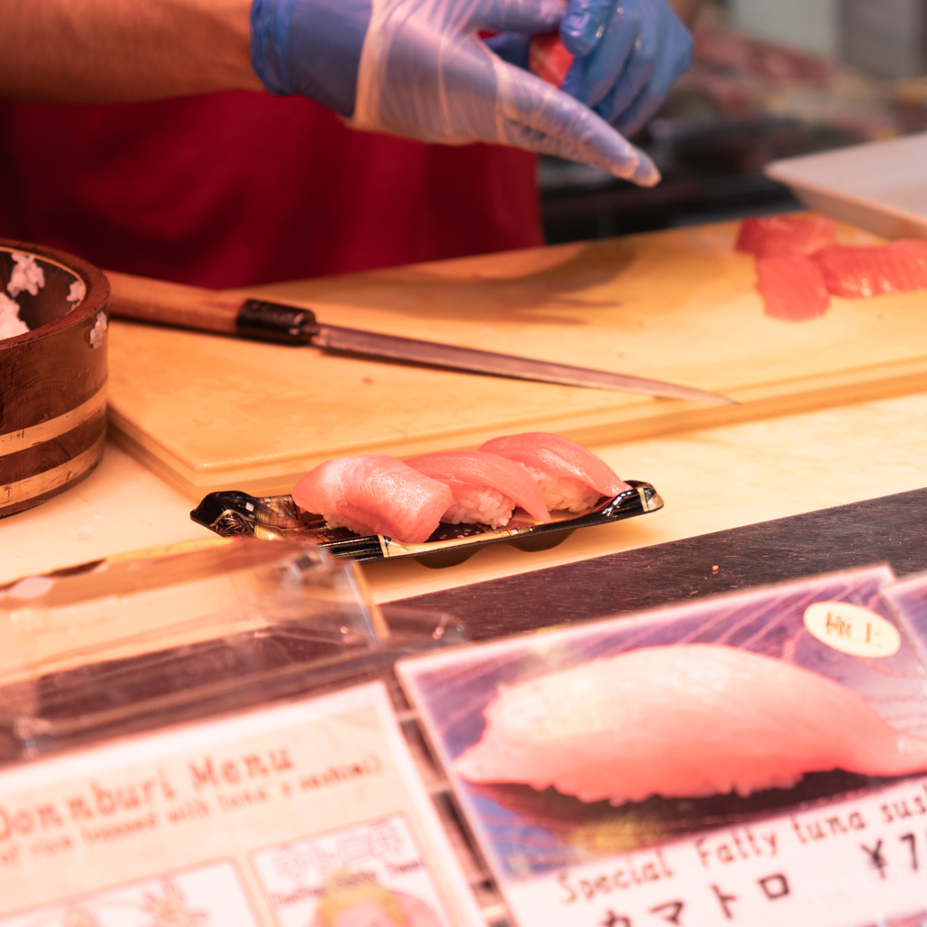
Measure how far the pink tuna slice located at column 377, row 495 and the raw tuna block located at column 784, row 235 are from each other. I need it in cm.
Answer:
Approximately 46.5 centimetres.
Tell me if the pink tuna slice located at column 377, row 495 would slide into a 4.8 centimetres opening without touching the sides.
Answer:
yep
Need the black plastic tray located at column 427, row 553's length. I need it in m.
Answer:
It comes to about 0.195 metres.
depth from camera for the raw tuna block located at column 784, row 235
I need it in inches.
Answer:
39.8 inches or so.
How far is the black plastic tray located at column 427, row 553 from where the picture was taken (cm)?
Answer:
The black plastic tray located at column 427, row 553 sits about 64.9 centimetres away.
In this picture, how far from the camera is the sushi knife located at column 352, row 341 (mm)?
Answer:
Around 836 millimetres.
